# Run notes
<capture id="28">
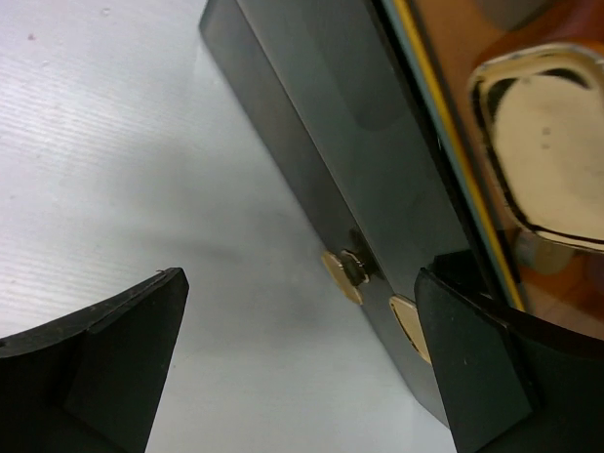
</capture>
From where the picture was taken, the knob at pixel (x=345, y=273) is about 222 mm away.
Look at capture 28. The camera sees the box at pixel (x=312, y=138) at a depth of 165 mm.
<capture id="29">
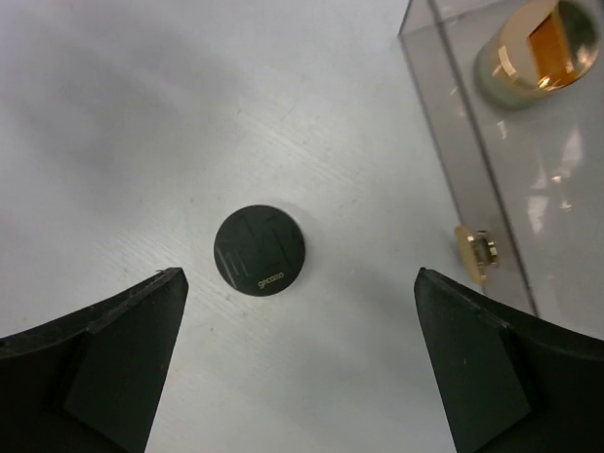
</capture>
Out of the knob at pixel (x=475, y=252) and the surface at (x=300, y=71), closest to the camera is the knob at pixel (x=475, y=252).
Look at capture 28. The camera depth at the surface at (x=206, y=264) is 245 mm.
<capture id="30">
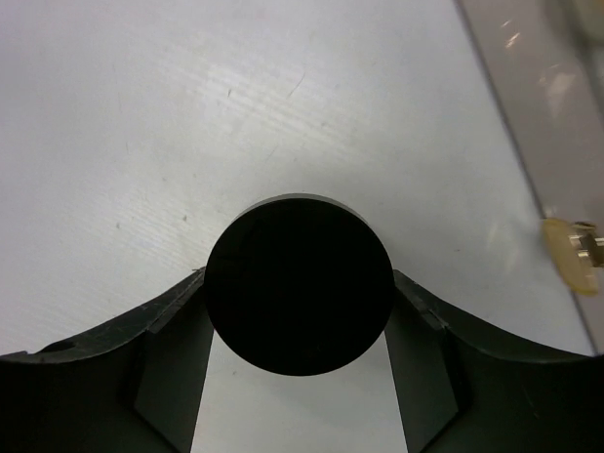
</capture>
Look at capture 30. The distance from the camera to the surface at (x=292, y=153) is 212 mm.
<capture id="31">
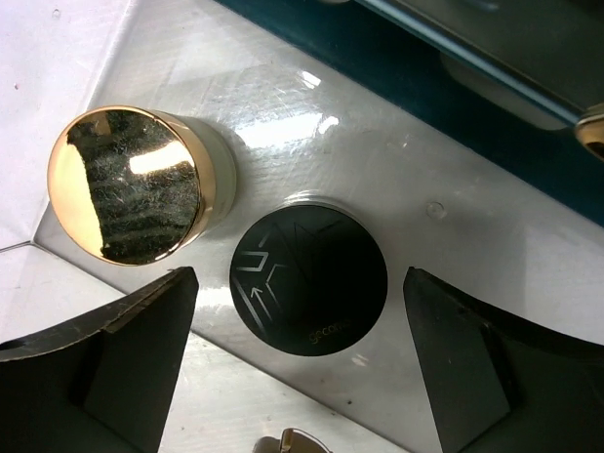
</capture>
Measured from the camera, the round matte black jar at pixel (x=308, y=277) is 149 mm away.
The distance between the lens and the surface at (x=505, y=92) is 161 mm.
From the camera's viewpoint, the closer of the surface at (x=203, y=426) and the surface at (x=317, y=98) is the surface at (x=317, y=98).
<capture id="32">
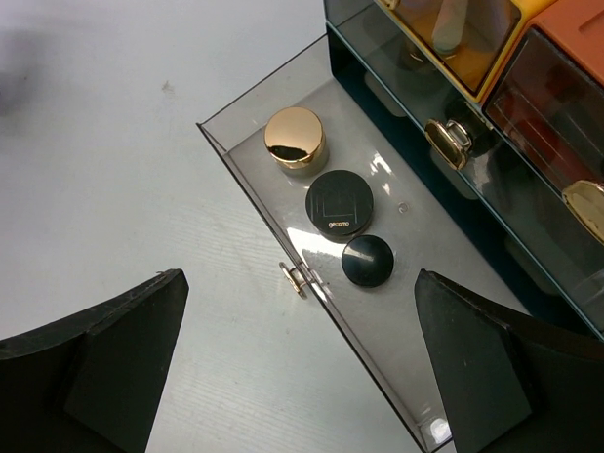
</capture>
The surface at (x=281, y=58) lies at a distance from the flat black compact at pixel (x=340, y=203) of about 194 mm.
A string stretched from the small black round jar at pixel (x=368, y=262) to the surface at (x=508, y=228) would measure 112 mm.
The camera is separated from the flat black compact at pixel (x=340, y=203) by 350 mm.
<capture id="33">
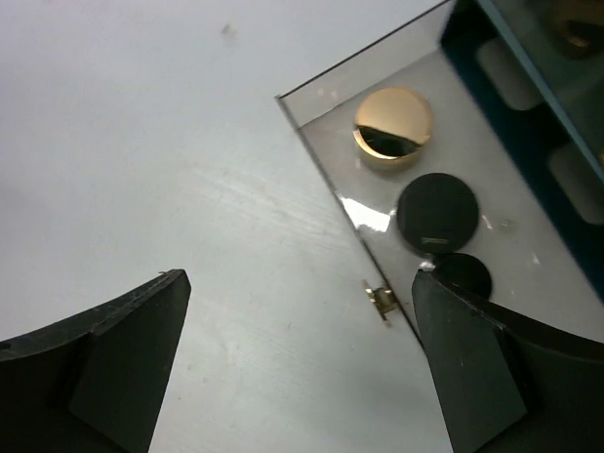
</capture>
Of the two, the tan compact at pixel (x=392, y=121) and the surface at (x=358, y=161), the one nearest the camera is the tan compact at pixel (x=392, y=121).
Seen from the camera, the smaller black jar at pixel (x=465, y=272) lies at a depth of 280 mm.
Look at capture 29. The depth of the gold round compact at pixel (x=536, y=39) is 223 mm.
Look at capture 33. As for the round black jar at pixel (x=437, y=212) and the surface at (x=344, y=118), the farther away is the surface at (x=344, y=118).
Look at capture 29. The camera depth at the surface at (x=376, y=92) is 277 mm.
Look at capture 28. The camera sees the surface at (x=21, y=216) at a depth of 202 mm.
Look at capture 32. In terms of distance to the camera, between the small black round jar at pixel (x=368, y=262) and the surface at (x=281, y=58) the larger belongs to the surface at (x=281, y=58).
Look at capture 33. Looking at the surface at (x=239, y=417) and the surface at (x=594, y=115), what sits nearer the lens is the surface at (x=594, y=115).
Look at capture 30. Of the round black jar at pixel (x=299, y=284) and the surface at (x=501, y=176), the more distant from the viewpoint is the surface at (x=501, y=176).
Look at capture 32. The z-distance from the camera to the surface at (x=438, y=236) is 364 mm.
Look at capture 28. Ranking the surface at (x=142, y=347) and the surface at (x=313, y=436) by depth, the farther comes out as the surface at (x=313, y=436).
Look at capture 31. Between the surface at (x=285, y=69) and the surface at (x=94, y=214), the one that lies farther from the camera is the surface at (x=285, y=69).
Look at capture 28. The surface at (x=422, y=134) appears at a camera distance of 101 mm.
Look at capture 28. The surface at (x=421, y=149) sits 105 mm from the camera.
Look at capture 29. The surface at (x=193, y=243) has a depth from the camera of 284 mm.
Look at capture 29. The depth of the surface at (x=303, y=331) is 284 mm.
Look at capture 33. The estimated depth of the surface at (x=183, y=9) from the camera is 361 mm.
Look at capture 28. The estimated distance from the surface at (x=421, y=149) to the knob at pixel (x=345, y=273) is 126 mm.
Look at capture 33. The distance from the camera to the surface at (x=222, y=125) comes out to 345 mm.
